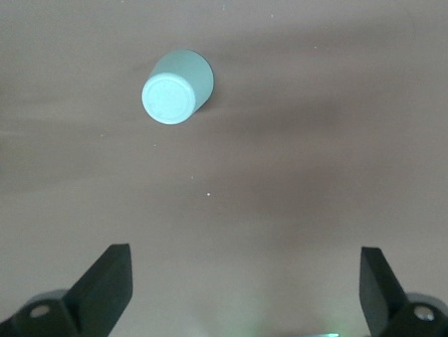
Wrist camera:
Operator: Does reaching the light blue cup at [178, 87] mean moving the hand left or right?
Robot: Should be left.
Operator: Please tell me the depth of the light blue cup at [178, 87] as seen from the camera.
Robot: Its depth is about 39.8 centimetres.
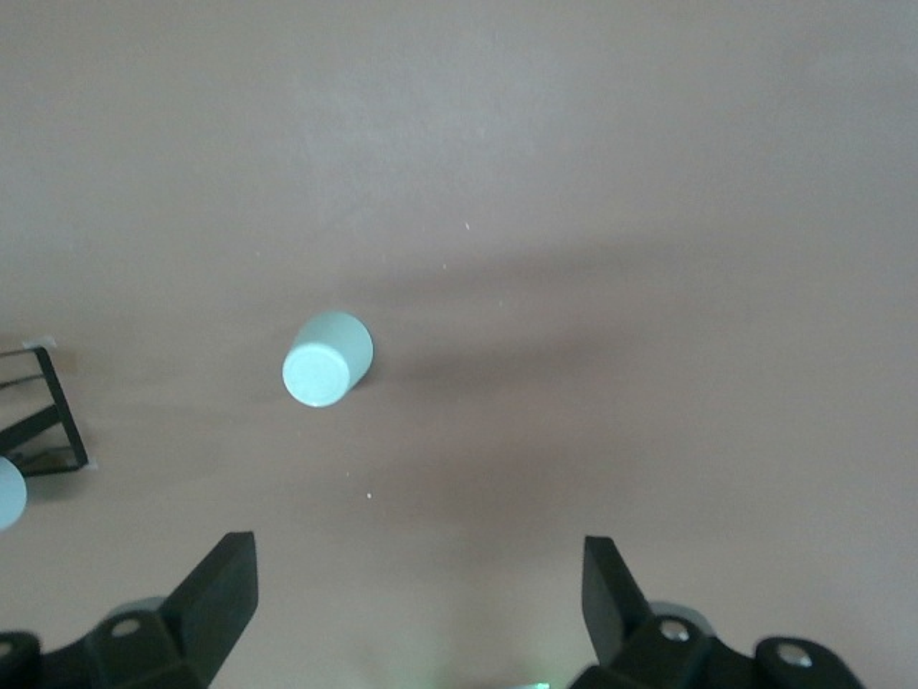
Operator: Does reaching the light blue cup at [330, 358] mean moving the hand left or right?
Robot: Should be left.
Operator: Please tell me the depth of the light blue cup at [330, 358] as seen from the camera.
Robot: Its depth is about 45.7 centimetres.
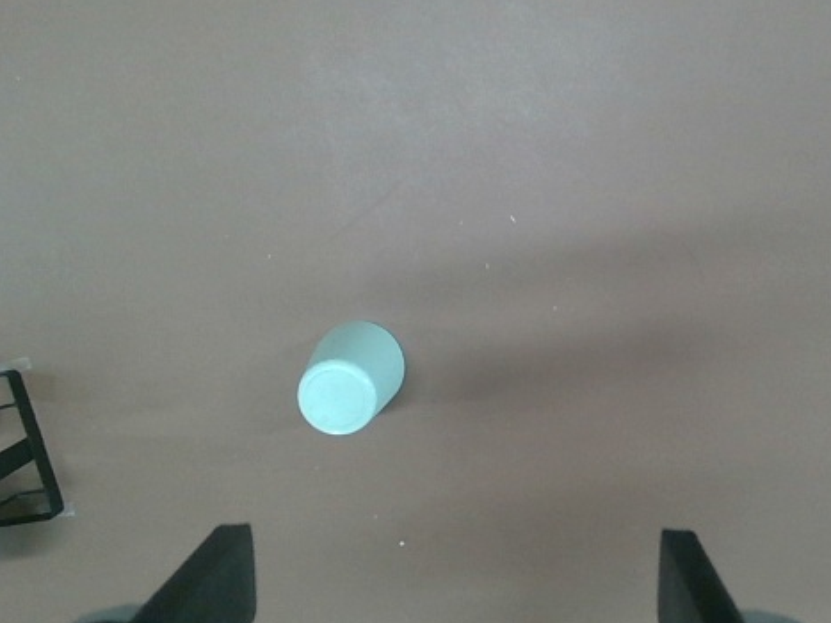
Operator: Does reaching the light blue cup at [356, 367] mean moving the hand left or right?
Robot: Should be left.
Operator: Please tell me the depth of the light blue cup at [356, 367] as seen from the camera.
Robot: Its depth is about 48.5 centimetres.
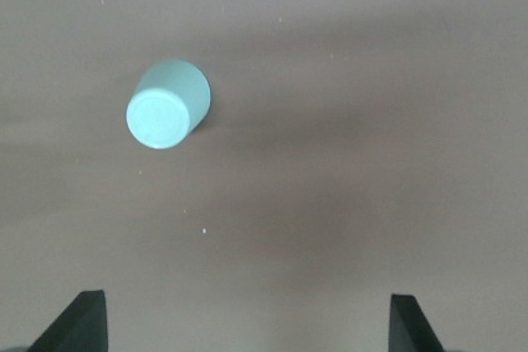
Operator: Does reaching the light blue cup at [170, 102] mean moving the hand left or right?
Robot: Should be left.
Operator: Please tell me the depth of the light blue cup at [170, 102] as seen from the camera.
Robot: Its depth is about 41.7 centimetres.
